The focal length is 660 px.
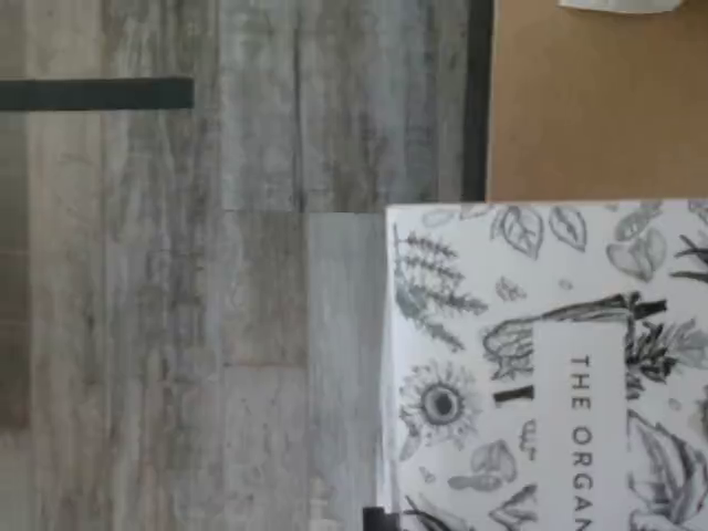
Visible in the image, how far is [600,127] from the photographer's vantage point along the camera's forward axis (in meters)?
0.34

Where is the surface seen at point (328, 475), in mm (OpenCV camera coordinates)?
(-23, 126, 426)

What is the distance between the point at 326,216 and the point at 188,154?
0.305ft

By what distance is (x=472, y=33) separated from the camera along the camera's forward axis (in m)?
0.41

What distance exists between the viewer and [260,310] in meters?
0.42

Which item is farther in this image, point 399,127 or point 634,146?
point 399,127

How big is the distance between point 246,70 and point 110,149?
97 mm

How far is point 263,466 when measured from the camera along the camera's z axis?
1.391 ft

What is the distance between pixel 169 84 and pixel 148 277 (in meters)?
0.12

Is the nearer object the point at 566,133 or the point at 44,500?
the point at 566,133

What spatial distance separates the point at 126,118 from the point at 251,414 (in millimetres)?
198

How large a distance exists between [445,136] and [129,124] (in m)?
0.19

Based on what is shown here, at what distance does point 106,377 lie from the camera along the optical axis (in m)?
0.42

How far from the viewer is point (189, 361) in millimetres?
420

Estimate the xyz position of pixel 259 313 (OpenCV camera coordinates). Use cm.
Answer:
(-6.5, 2.3, 41.9)

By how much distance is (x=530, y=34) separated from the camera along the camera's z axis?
1.114 ft

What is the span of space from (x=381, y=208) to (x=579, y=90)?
0.443 ft

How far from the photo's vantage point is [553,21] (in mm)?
339

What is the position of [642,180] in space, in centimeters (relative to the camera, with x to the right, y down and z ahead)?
(14.3, -5.0, 34.4)

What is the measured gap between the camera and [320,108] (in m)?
0.41

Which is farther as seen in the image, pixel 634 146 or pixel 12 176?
pixel 12 176
